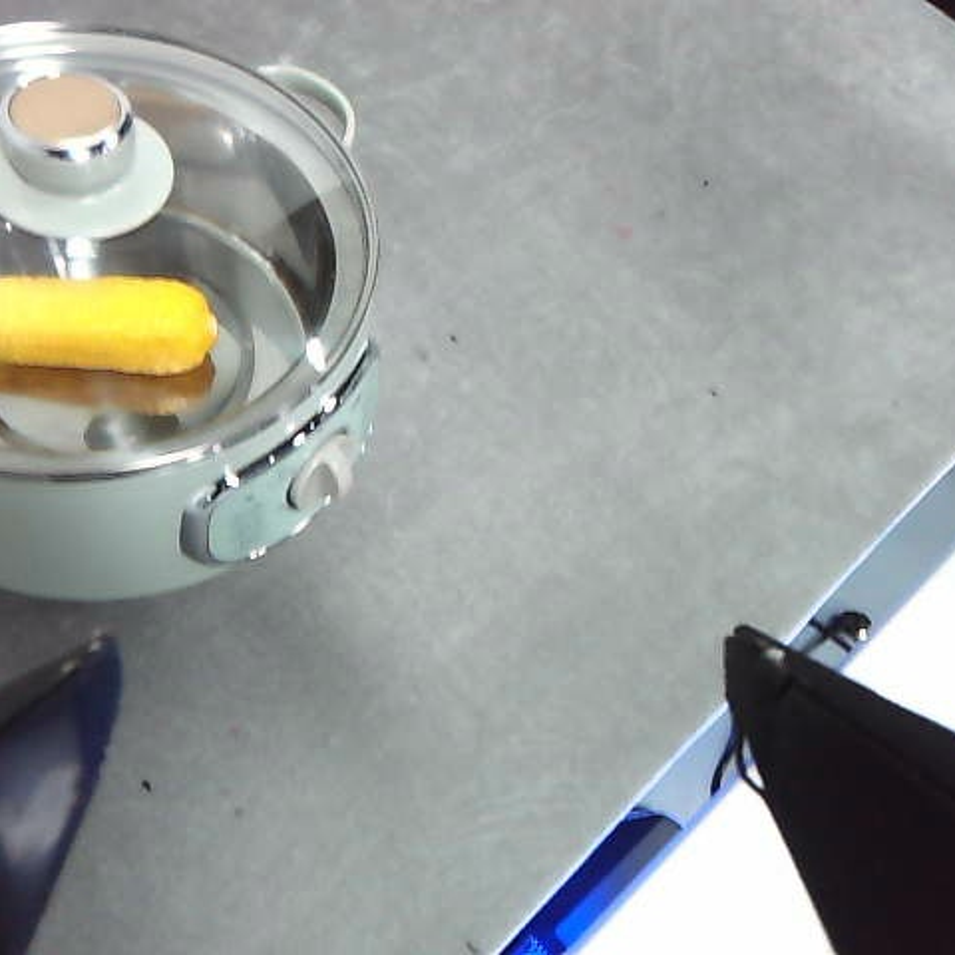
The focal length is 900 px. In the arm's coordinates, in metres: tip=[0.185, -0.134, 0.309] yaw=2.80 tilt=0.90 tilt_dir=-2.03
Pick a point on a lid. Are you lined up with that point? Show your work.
Lid: pixel (74, 219)
Where the gripper would land if lowered straight down: (324, 899)
Gap right in the image ≈ -0.111 m
Gap up in the image ≈ 0.208 m
Image right, in the arm's axes = (cos(yaw), sin(yaw)) = (cos(2.80), sin(2.80)) = (-0.942, 0.335)
Image up, in the arm's axes = (-sin(yaw), cos(yaw)) = (-0.335, -0.942)
Move = gap right × image right + gap up × image up = -0.111 × (-0.942, 0.335) + 0.208 × (-0.335, -0.942) = (0.035, -0.233) m
Target = tip + move = (0.185, -0.134) + (0.035, -0.233) = (0.220, -0.367) m
Distance to move = √(0.035² + (-0.233)²) = 0.236 m
Lined up (within 0.02 m)? 0.236 ≥ 0.02, so no
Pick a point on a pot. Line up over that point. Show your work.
Pot: pixel (90, 520)
Where the gripper would land if lowered straight down: (324, 899)
Gap right in the image ≈ -0.100 m
Gap up in the image ≈ 0.117 m
Image right, in the arm's axes = (cos(yaw), sin(yaw)) = (cos(2.80), sin(2.80)) = (-0.942, 0.335)
Image up, in the arm's axes = (-sin(yaw), cos(yaw)) = (-0.335, -0.942)
Move = gap right × image right + gap up × image up = -0.100 × (-0.942, 0.335) + 0.117 × (-0.335, -0.942) = (0.055, -0.144) m
Target = tip + move = (0.185, -0.134) + (0.055, -0.144) = (0.240, -0.278) m
Distance to move = √(0.055² + (-0.144)²) = 0.154 m
Lined up before the move (within 0.02 m)? 0.154 ≥ 0.02, so no
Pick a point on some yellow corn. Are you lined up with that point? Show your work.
Yellow corn: pixel (70, 321)
Where the gripper would land if lowered straight down: (324, 899)
Gap right in the image ≈ -0.127 m
Gap up in the image ≈ 0.218 m
Image right, in the arm's axes = (cos(yaw), sin(yaw)) = (cos(2.80), sin(2.80)) = (-0.942, 0.335)
Image up, in the arm's axes = (-sin(yaw), cos(yaw)) = (-0.335, -0.942)
Move = gap right × image right + gap up × image up = -0.127 × (-0.942, 0.335) + 0.218 × (-0.335, -0.942) = (0.047, -0.248) m
Target = tip + move = (0.185, -0.134) + (0.047, -0.248) = (0.232, -0.382) m
Distance to move = √(0.047² + (-0.248)²) = 0.252 m
Lined up (within 0.02 m)? 0.252 ≥ 0.02, so no
